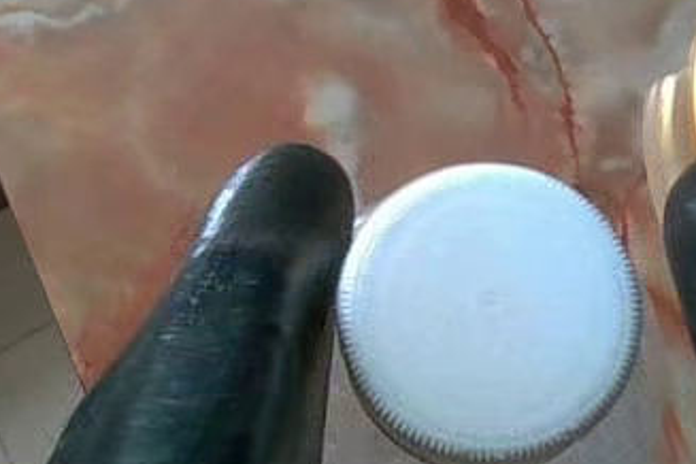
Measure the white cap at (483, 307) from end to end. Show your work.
Real span ≈ 3.3 cm
Edges: (419, 179), (557, 453)
Apparent span = √((557 − 419)² + (453 − 179)²) = 307 px
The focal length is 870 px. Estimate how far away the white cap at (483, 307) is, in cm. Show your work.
Depth = focal length × real span / apparent span = 870 × 3.3 / 307 = 9.4 cm
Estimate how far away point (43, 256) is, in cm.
21.6
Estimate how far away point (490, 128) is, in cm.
23.3
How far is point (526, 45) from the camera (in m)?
0.245
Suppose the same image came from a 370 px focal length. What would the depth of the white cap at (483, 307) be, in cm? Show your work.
Depth = focal length × real span / apparent span = 370 × 3.3 / 307 = 4.0 cm
